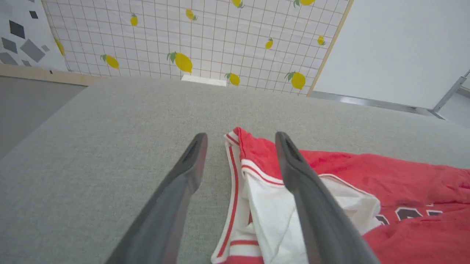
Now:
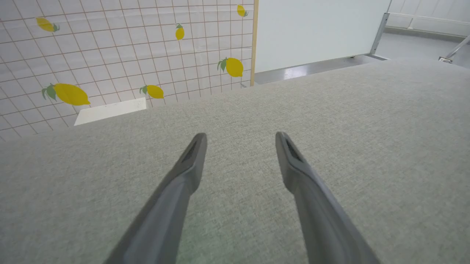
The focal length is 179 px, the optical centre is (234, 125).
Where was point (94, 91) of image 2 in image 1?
[197, 65]
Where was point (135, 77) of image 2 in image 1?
[226, 65]
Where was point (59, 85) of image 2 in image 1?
[179, 54]
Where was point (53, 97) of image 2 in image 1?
[172, 60]
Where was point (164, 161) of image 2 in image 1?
[264, 110]
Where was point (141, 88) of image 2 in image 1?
[226, 74]
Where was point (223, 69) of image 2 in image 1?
[289, 79]
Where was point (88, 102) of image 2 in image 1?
[190, 71]
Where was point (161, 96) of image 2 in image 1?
[237, 84]
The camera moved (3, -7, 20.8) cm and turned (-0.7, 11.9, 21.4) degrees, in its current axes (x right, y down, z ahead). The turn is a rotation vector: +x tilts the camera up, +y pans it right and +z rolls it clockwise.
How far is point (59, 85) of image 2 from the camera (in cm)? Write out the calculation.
Match in image 1: (179, 54)
Lens distortion: too large to triangulate
Depth by eye ≈ 55.0 cm
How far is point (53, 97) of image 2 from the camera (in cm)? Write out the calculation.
Match in image 1: (172, 60)
Lens distortion: too large to triangulate
Depth by eye ≈ 56.2 cm
